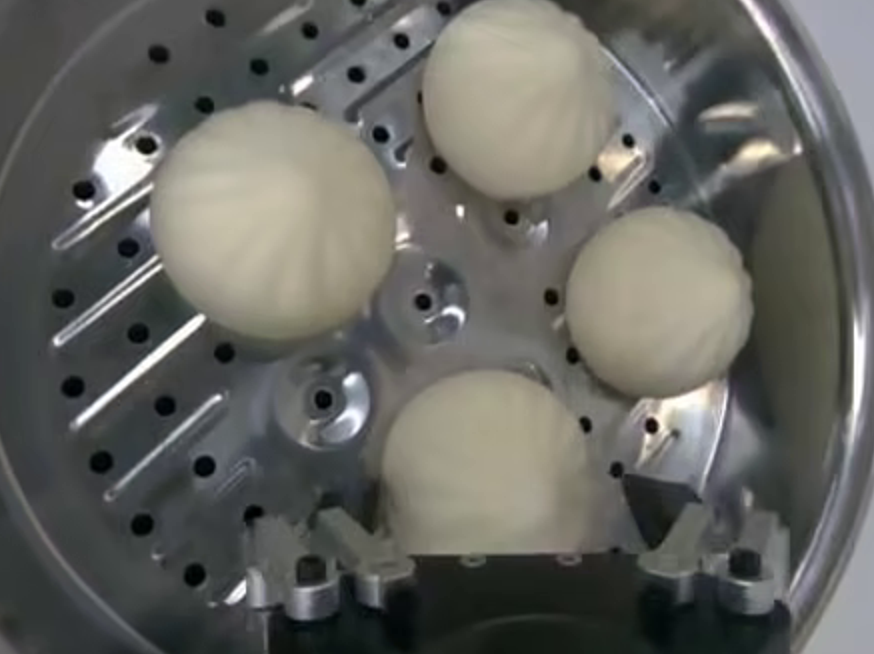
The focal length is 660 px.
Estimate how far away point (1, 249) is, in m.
0.20
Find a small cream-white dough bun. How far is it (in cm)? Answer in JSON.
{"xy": [273, 209], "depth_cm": 17.8}
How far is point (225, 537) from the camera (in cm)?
21.4
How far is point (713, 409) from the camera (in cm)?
28.1
